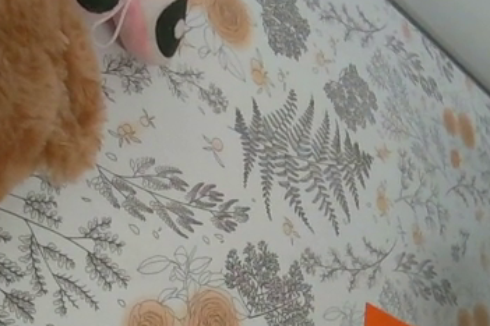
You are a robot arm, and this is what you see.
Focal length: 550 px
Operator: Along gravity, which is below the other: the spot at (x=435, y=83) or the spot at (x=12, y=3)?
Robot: spot at (x=435, y=83)
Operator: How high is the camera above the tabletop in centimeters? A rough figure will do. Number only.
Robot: 21
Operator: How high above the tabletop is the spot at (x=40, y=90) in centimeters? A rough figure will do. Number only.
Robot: 8
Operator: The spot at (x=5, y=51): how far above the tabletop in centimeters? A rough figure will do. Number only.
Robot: 8
